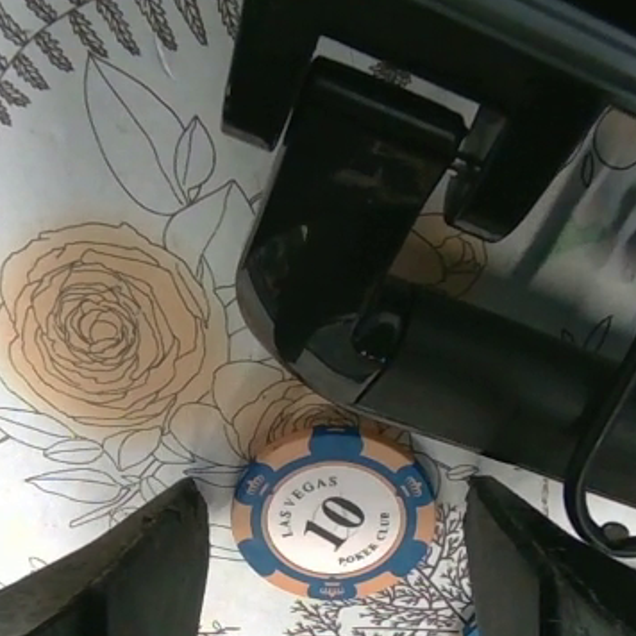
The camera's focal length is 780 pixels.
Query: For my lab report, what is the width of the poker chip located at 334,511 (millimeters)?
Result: Around 39 millimeters.
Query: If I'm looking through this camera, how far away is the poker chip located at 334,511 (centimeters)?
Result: Around 14.9 centimeters.
